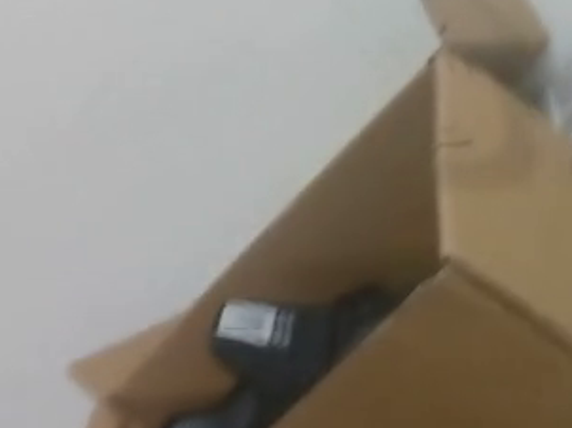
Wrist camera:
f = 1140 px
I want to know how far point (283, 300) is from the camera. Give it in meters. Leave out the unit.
0.668

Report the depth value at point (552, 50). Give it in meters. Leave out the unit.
0.775

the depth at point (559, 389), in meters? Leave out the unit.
0.426

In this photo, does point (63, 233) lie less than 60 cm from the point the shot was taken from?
No

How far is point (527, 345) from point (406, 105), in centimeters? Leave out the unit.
20.8

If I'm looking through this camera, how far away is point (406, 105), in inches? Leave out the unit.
23.4

